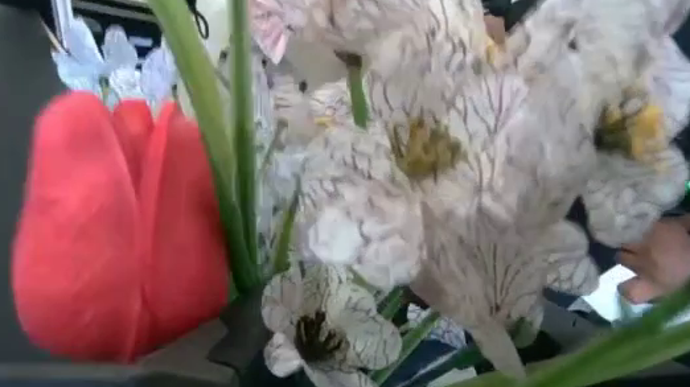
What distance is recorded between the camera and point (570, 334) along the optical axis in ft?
0.22

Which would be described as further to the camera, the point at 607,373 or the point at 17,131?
the point at 17,131

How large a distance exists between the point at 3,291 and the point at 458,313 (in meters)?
0.41

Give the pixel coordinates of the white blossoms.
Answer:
(454, 206)

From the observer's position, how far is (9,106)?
1.642ft

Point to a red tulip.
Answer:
[109, 233]

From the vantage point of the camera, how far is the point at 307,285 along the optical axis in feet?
0.26

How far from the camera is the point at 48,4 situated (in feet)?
2.19

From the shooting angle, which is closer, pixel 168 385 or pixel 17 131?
pixel 168 385

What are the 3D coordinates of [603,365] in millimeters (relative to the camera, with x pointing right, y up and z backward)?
(36, -24, -57)

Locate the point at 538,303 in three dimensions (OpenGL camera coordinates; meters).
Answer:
(0.034, -0.019, -0.075)

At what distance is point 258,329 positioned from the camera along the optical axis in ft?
0.23

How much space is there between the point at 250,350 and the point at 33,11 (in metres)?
0.82

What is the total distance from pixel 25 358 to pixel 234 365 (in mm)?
359

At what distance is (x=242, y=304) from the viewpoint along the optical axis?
0.08 metres

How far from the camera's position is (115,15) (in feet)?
2.53

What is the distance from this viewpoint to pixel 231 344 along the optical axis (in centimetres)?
6.4
